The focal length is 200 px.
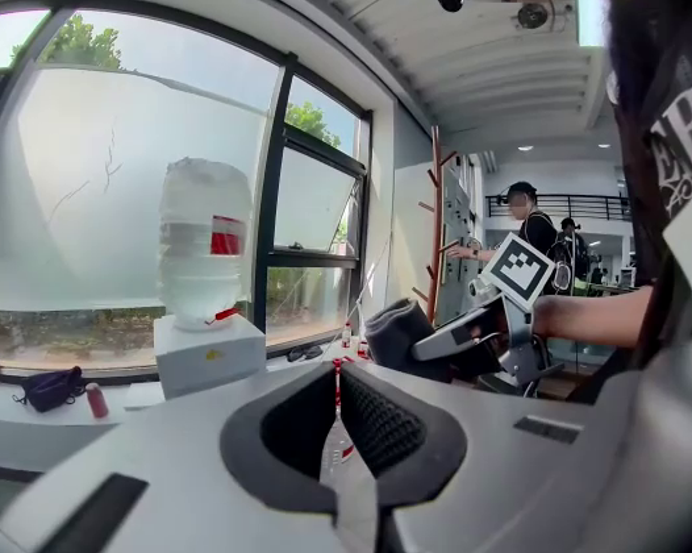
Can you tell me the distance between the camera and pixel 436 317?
133.5cm

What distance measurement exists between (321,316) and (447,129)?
9.232ft

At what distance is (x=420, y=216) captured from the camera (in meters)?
1.405

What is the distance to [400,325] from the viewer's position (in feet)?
0.760

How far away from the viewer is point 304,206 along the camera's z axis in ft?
4.409

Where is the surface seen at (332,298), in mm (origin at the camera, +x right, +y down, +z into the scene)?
(-124, 197, 1788)

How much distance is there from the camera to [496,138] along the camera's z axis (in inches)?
72.72

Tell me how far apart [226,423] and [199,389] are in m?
0.556

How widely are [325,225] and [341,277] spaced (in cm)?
52.4

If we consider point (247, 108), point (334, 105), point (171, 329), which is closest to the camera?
point (171, 329)

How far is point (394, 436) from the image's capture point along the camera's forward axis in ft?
0.220

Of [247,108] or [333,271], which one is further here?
[333,271]

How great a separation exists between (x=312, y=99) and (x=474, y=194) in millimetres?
5464

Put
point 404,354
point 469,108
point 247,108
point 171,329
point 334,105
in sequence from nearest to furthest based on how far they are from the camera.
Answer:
point 404,354
point 171,329
point 247,108
point 334,105
point 469,108

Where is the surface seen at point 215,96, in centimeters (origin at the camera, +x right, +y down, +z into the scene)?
(-76.9, -106.3, 77.6)

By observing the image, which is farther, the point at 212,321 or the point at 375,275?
the point at 375,275

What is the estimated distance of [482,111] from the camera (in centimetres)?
162.8

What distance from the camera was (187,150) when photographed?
0.765m

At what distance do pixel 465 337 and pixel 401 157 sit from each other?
1869 mm

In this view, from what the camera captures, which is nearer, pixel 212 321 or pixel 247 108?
pixel 212 321

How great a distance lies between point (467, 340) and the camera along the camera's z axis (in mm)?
205

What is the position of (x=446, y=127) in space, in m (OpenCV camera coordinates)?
(1.349, -1.932, 2.072)

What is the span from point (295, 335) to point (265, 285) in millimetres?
586
